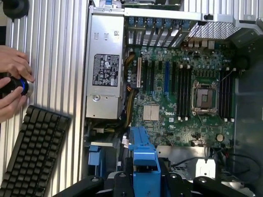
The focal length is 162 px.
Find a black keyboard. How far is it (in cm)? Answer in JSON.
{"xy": [33, 152], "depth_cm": 45.7}
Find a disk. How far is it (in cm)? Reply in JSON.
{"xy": [95, 157], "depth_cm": 33.2}
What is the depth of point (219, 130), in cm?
47.6
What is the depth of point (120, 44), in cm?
32.8
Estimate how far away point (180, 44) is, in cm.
45.2
